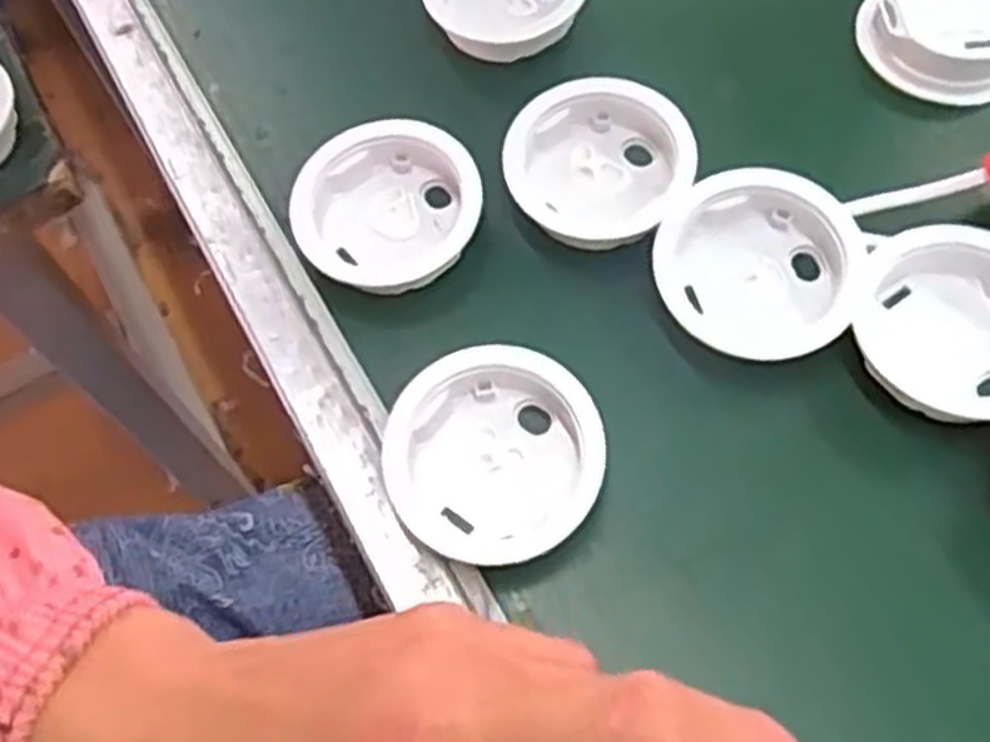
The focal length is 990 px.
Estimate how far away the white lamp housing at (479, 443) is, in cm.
34.2
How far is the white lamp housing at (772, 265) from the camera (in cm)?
36.5
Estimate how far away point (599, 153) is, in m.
0.377
